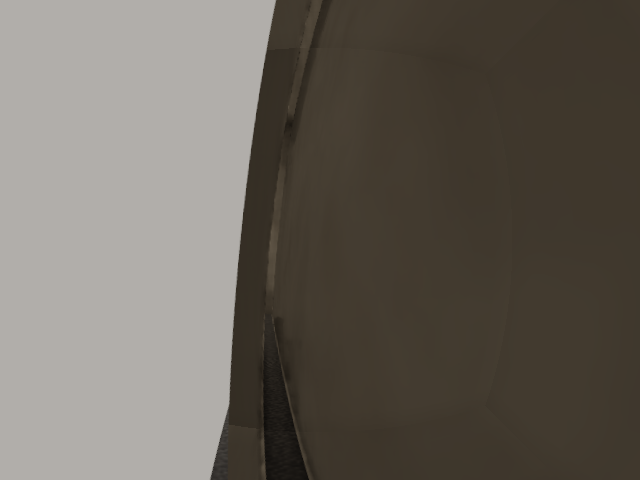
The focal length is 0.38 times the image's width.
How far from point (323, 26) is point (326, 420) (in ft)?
5.208

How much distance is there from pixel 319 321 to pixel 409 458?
313 mm

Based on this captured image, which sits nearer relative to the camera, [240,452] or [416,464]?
[240,452]

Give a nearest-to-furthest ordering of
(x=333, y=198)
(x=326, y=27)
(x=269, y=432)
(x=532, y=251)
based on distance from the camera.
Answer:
1. (x=532, y=251)
2. (x=333, y=198)
3. (x=269, y=432)
4. (x=326, y=27)

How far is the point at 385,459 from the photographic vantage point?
0.452ft

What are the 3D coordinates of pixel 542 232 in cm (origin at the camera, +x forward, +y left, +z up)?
(6.7, -8.7, 0.3)

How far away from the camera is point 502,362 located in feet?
0.249

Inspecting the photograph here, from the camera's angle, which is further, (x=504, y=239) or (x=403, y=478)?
(x=403, y=478)

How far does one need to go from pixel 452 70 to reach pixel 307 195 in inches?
25.12

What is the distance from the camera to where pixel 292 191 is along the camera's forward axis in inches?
56.02

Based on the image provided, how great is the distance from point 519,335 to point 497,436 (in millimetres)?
49

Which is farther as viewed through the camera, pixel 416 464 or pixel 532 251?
pixel 416 464

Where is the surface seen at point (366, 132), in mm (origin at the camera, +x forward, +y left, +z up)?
(276, -57, 131)

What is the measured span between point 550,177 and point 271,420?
2.473 feet

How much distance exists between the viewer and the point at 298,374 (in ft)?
1.927

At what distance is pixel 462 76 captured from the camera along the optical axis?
0.359ft

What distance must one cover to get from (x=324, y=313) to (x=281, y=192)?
2.968 meters

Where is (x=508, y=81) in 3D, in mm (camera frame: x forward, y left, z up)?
(77, -92, 78)

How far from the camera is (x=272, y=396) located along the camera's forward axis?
2.328 ft

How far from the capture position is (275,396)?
71.2 centimetres

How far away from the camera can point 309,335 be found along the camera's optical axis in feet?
1.622

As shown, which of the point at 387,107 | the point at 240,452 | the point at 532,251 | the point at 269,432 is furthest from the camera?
the point at 269,432

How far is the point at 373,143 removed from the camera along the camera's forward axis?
0.253m
